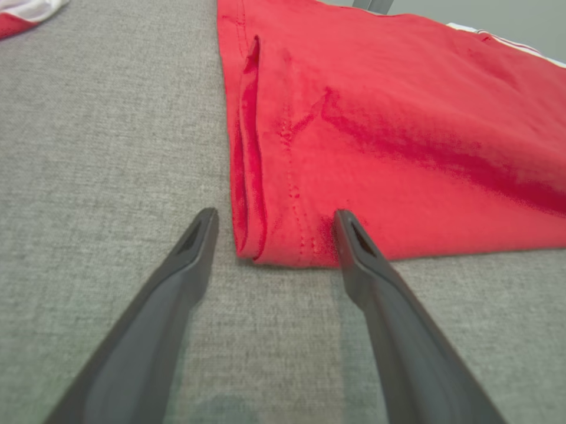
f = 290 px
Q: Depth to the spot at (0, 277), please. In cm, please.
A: 7.5 centimetres.
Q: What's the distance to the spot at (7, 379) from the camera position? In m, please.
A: 0.065 metres.
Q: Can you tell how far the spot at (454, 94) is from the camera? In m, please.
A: 0.187 metres.
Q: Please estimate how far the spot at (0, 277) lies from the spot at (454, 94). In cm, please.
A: 24.1 centimetres.
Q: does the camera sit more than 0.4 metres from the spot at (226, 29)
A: No.
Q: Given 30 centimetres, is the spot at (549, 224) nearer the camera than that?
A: Yes.
